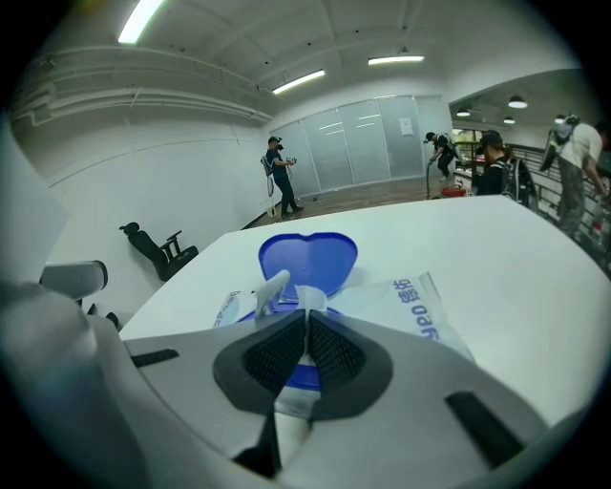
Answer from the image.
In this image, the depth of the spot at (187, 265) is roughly 0.34 m.
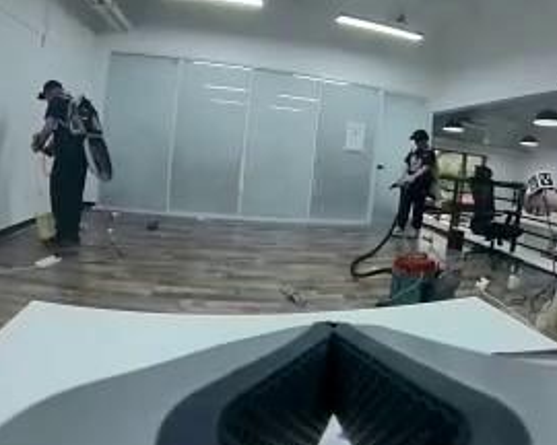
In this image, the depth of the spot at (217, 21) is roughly 4.03 m.
